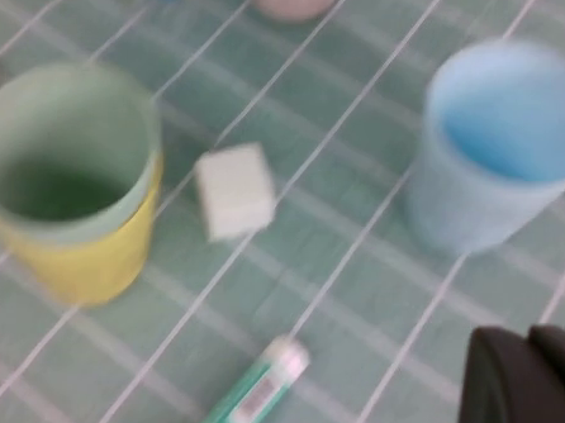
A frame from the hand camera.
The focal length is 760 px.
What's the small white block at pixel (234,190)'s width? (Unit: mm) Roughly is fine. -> 43 mm
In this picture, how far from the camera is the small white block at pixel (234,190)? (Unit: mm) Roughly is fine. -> Depth: 428 mm.
